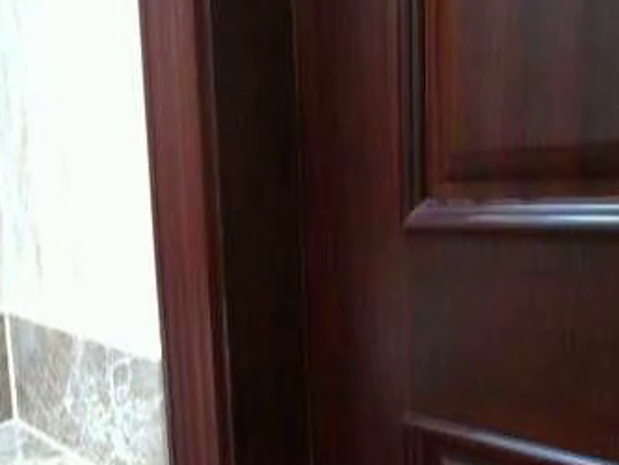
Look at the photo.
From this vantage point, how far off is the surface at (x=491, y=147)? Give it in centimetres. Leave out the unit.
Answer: 46.4
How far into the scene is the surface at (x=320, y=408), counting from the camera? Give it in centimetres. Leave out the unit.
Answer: 59.3
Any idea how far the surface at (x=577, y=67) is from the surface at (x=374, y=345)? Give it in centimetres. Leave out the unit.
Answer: 24.0
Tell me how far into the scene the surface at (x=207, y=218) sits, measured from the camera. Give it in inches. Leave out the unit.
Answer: 20.7
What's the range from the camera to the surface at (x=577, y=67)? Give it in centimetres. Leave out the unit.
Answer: 41.9
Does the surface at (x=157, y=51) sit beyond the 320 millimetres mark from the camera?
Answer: Yes.
